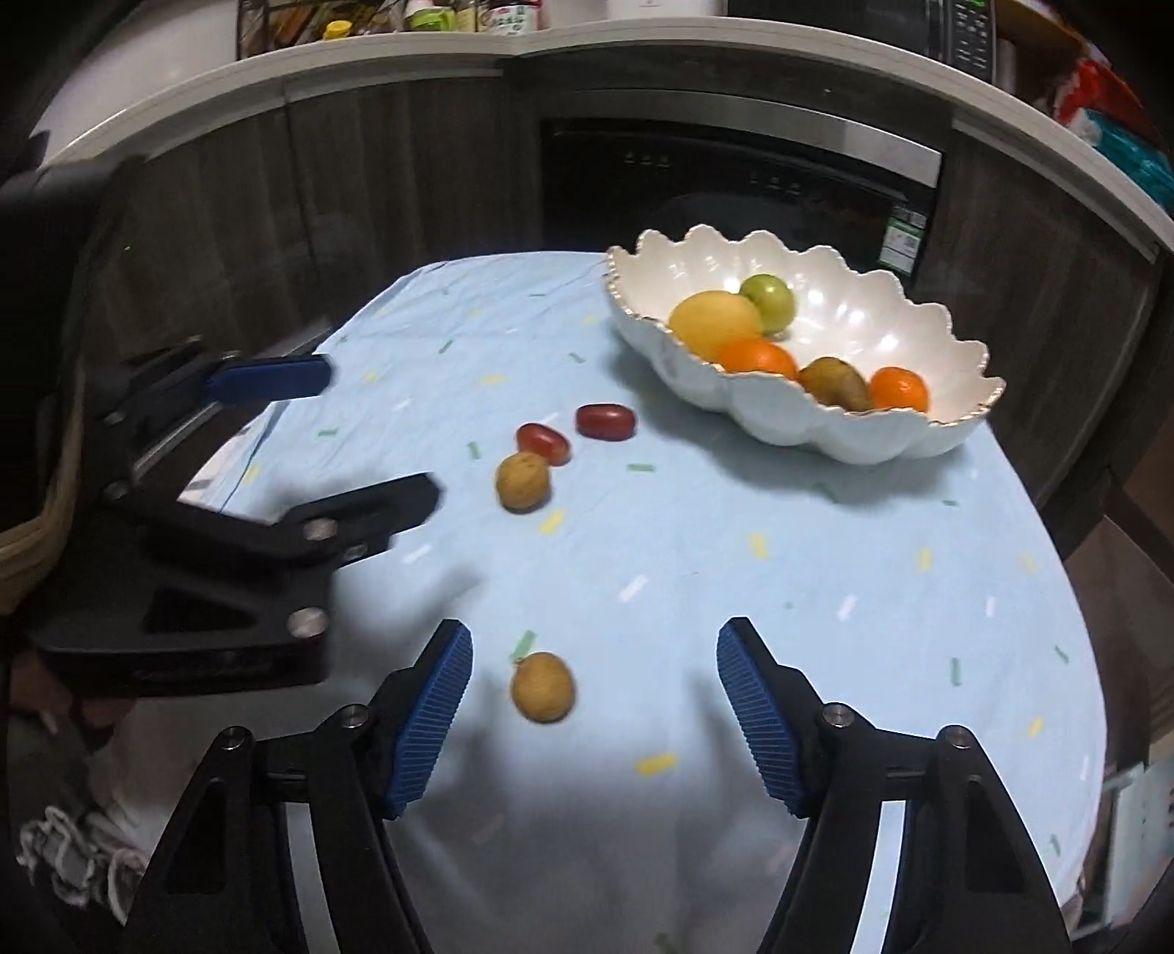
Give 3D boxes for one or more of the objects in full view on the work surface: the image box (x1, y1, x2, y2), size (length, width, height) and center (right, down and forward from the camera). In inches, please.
- brown longan fruit: [511, 652, 576, 724]; [0.8, 0.8, 0.6]; [-0.6, 2.8, 5.5] in
- brown longan fruit: [495, 452, 551, 512]; [0.9, 0.7, 0.8]; [-1.1, 0.2, 8.1] in

